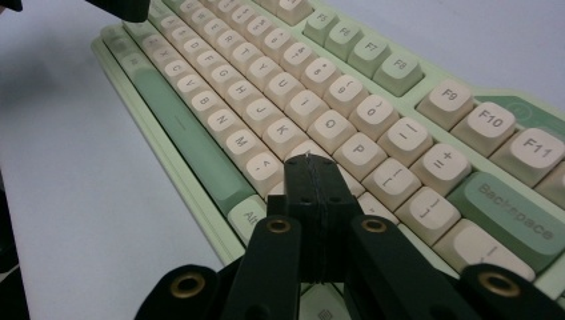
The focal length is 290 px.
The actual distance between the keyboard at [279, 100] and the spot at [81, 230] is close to 5.3 inches.
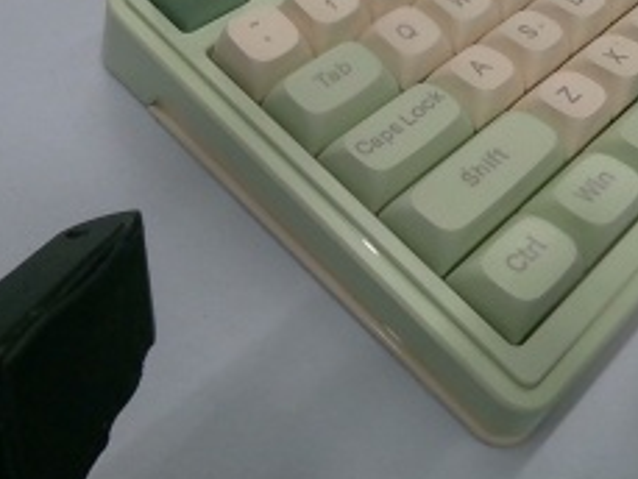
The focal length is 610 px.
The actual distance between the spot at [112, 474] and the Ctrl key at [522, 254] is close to 3.5 inches.
